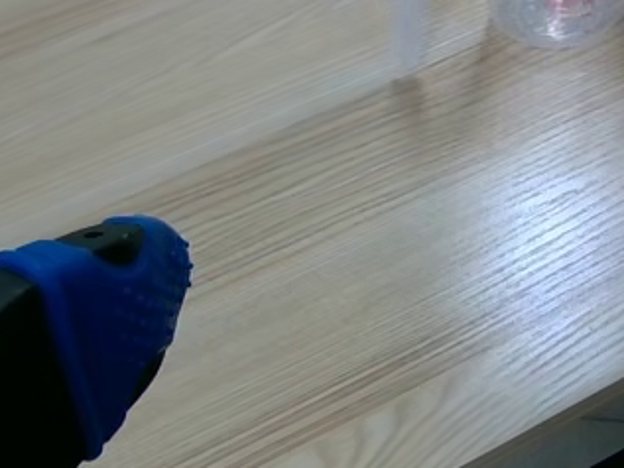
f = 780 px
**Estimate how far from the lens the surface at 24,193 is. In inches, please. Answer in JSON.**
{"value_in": 16.7}

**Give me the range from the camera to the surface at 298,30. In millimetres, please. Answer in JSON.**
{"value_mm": 451}

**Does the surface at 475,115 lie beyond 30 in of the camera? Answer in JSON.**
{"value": false}

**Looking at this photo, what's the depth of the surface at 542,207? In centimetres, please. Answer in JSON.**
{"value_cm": 33.8}

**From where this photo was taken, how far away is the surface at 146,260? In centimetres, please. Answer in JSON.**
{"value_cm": 10.1}

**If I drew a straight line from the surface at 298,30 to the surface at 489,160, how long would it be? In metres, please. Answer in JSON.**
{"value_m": 0.153}

